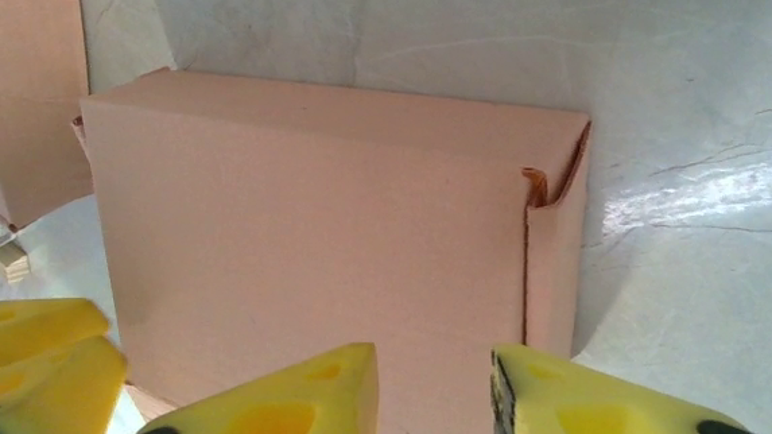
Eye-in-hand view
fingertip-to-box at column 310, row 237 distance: 2 inches
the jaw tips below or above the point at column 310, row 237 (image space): below
